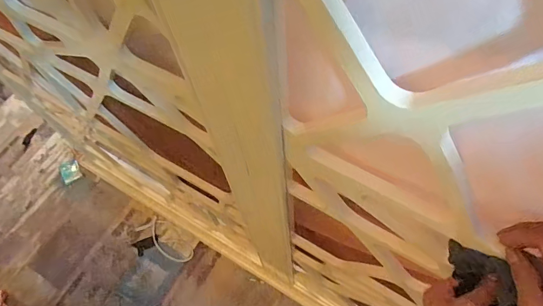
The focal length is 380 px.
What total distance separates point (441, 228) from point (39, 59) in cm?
76.8

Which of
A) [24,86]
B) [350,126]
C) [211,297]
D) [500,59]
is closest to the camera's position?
[500,59]

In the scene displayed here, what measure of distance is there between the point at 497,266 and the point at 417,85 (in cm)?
20.5

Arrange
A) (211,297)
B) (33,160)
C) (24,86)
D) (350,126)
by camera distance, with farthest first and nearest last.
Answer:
(33,160) → (211,297) → (24,86) → (350,126)

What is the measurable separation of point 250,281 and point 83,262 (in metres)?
0.614

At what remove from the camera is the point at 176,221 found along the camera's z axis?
1421mm

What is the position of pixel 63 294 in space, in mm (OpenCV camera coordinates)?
(-734, 499, 1339)

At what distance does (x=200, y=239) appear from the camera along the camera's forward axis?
54.62 inches

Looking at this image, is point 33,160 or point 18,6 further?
point 33,160

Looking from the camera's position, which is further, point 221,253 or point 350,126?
point 221,253

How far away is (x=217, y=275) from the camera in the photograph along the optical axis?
4.374ft

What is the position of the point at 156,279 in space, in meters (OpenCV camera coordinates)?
(-0.412, 0.452, 1.361)

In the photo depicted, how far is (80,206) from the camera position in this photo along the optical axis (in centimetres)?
147.7

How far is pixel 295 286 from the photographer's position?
4.079 feet

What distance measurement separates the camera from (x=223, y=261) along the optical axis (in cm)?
134.4

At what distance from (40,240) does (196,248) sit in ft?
1.913

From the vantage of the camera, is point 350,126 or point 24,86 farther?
point 24,86

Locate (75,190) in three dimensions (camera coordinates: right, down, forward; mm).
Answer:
(-778, 148, 1514)

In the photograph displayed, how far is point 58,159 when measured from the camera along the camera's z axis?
162.7 centimetres

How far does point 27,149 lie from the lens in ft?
5.304

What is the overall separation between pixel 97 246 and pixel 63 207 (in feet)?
0.726

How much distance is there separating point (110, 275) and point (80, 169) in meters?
0.467

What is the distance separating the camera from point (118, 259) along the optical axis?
1.389 meters
